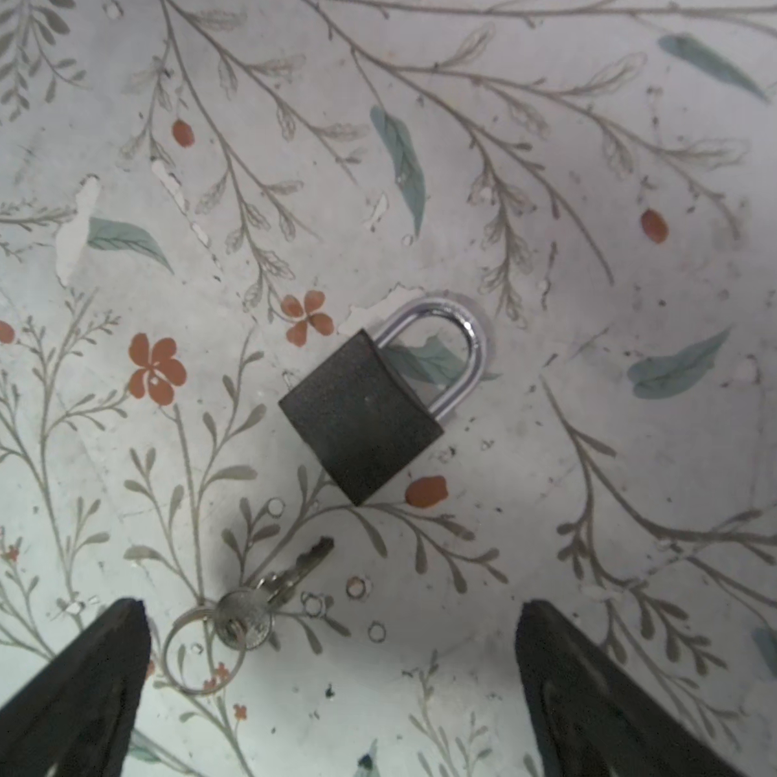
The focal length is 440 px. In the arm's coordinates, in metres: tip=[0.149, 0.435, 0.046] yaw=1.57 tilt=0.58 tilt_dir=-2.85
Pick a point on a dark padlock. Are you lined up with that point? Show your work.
Dark padlock: pixel (353, 408)
Spot straight below the gripper: (344, 586)
Error right in the image ≈ 0.005 m
Error up in the image ≈ 0.044 m
Image right, in the arm's axes = (cos(yaw), sin(yaw)) = (cos(1.57), sin(1.57)) = (0.001, 1.000)
Image up, in the arm's axes = (-sin(yaw), cos(yaw)) = (-1.000, 0.001)
Move = error right × image right + error up × image up = 0.005 × (0.001, 1.000) + 0.044 × (-1.000, 0.001) = (-0.044, 0.005) m
Target = tip + move = (0.149, 0.435) + (-0.044, 0.005) = (0.105, 0.440) m
Distance to move = √((-0.044)² + 0.005²) = 0.044 m
Lined up (within 0.02 m)? 0.044 ≥ 0.02, so no
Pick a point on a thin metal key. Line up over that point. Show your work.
Thin metal key: pixel (245, 610)
Spot straight below the gripper: (344, 586)
Error right in the image ≈ -0.028 m
Error up in the image ≈ -0.007 m
Image right, in the arm's axes = (cos(yaw), sin(yaw)) = (cos(1.57), sin(1.57)) = (0.001, 1.000)
Image up, in the arm's axes = (-sin(yaw), cos(yaw)) = (-1.000, 0.001)
Move = error right × image right + error up × image up = -0.028 × (0.001, 1.000) + (-0.007) × (-1.000, 0.001) = (0.007, -0.028) m
Target = tip + move = (0.149, 0.435) + (0.007, -0.028) = (0.156, 0.407) m
Distance to move = √(0.007² + (-0.028)²) = 0.029 m
Lined up already (within 0.02 m)? 0.029 ≥ 0.02, so no
